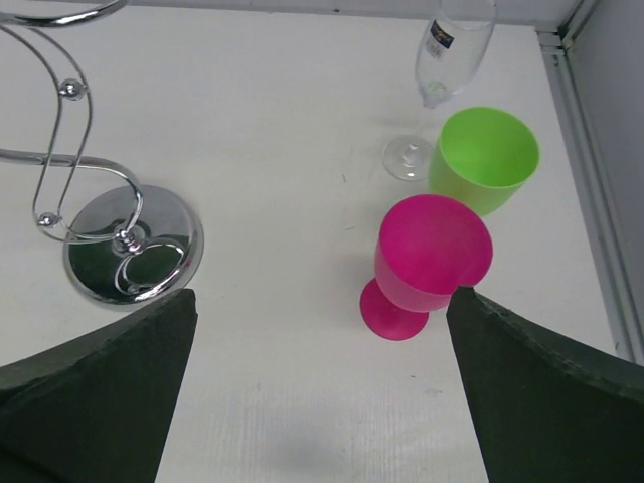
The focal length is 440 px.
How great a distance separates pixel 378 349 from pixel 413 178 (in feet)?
0.702

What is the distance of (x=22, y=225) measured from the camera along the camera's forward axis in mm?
495

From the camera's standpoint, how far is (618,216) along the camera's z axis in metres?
0.534

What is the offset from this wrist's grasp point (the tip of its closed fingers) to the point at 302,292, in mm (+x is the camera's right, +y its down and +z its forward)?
(-21, 36, 322)

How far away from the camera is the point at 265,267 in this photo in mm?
482

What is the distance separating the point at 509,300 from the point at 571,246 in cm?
10.9

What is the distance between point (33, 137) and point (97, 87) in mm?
105

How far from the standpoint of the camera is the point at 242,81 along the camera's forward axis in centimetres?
59.6

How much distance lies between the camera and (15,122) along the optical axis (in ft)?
1.821

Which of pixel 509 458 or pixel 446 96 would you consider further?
pixel 446 96

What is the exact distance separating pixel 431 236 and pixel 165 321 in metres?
0.264

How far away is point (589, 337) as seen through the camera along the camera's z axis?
46.0 cm

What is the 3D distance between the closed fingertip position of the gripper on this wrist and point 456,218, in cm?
21.4

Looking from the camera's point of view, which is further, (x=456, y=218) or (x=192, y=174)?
(x=192, y=174)

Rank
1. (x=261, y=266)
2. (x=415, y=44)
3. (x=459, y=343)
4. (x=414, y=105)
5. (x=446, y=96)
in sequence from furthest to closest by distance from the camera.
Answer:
(x=415, y=44) > (x=414, y=105) > (x=261, y=266) > (x=446, y=96) > (x=459, y=343)

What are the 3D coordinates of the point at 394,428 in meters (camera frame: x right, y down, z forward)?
(0.071, 0.181, 0.417)

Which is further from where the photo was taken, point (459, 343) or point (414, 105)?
point (414, 105)

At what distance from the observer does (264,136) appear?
55.6cm

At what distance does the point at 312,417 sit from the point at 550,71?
577mm

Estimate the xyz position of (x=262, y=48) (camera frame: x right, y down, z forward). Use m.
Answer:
(-0.085, -0.276, 0.622)

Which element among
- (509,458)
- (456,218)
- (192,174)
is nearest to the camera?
(509,458)

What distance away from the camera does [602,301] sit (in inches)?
18.85

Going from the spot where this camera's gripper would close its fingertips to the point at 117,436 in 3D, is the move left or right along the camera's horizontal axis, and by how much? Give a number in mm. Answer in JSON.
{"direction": "left", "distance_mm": 45}

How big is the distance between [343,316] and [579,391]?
1.288 feet

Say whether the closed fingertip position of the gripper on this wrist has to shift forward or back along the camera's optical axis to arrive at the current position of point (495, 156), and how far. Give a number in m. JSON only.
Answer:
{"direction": "forward", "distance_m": 0.229}

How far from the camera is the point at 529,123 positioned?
579 mm

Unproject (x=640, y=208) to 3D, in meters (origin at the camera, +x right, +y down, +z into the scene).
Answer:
(0.385, -0.040, 0.517)
